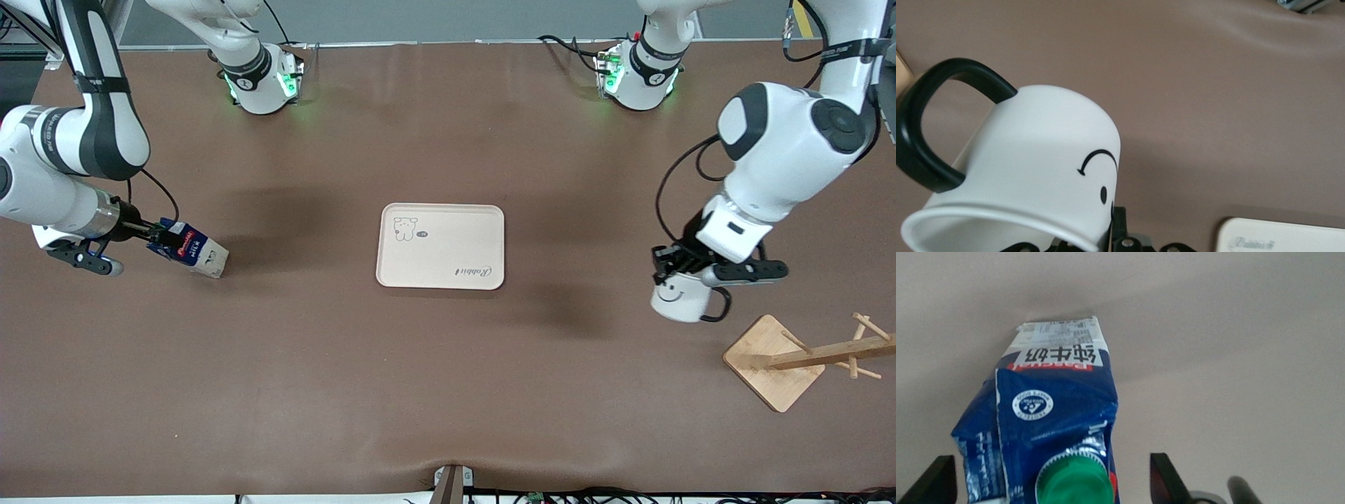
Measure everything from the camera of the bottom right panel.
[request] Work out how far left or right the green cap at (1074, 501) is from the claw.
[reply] From here, 11 mm right.
